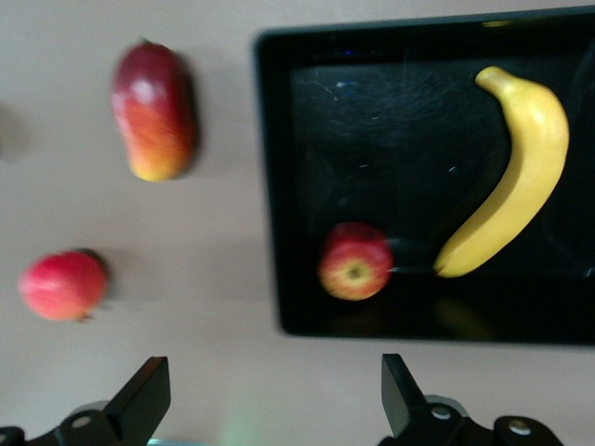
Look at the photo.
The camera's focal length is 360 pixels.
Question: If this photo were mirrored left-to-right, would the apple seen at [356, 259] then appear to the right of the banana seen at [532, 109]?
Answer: yes

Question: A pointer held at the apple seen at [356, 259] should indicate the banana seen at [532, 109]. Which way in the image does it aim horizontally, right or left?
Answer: right

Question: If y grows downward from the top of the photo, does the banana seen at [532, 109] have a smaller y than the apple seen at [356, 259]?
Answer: yes

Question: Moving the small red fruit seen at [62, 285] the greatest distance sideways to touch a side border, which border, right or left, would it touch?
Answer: right

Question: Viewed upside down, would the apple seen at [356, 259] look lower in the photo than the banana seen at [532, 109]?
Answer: no

